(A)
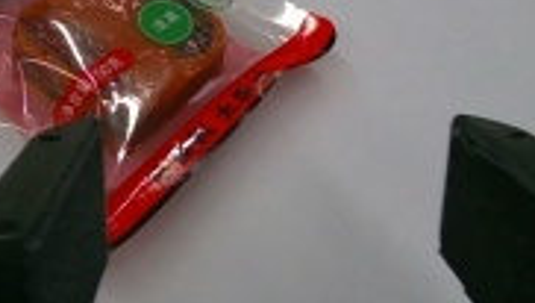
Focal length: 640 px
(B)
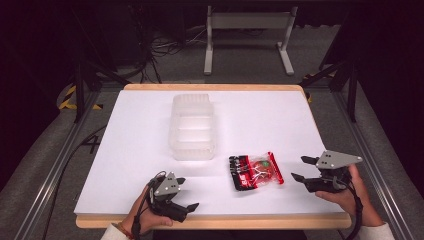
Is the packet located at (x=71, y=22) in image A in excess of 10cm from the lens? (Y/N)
Y
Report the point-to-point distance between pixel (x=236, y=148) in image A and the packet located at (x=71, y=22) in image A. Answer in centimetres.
6.6
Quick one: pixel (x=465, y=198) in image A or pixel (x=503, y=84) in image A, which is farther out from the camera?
pixel (x=503, y=84) in image A
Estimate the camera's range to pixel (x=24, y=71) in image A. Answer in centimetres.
19.6
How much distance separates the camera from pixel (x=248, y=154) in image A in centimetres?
20.5
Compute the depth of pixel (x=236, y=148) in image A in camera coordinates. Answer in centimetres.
20.5
